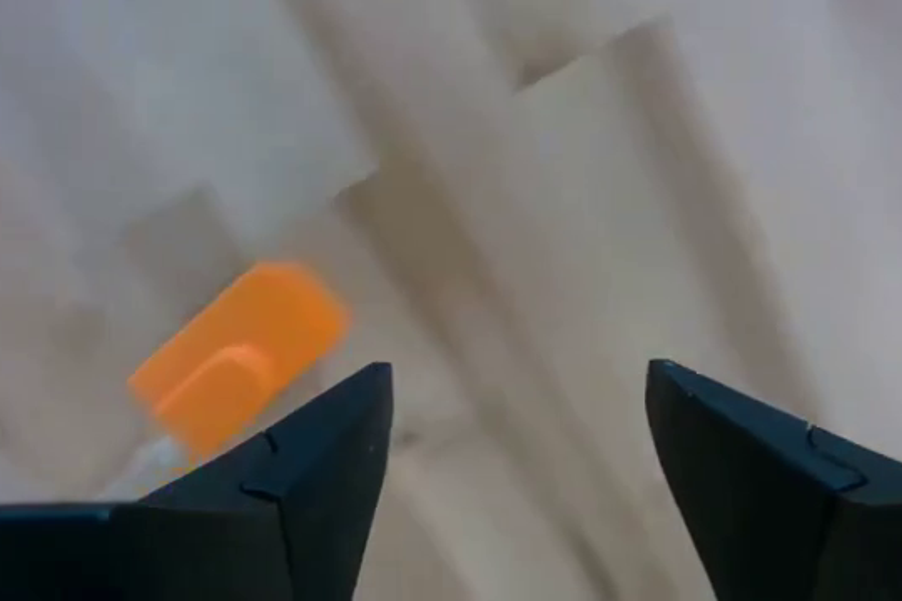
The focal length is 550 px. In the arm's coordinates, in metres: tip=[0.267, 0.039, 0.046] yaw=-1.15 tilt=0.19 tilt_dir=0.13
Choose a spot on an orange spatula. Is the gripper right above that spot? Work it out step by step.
Orange spatula: at (236, 354)
Spot straight below the gripper: (505, 327)
Error right in the picture ≈ -0.075 m
Error up in the picture ≈ -0.005 m
Picture right, in the arm's axes = (cos(yaw), sin(yaw)) = (cos(-1.15), sin(-1.15)) = (0.408, -0.913)
Picture up, in the arm's axes = (-sin(yaw), cos(yaw)) = (0.913, 0.408)
Move = error right * picture right + error up * picture up = -0.075 * (0.408, -0.913) + (-0.005) * (0.913, 0.408) = (-0.035, 0.066) m
Goal = tip + move = (0.267, 0.039) + (-0.035, 0.066) = (0.232, 0.105) m
Distance to move = sqrt((-0.035)^2 + 0.066^2) = 0.075 m
Lined up (within 0.02 m)? 0.075 >= 0.02, so no
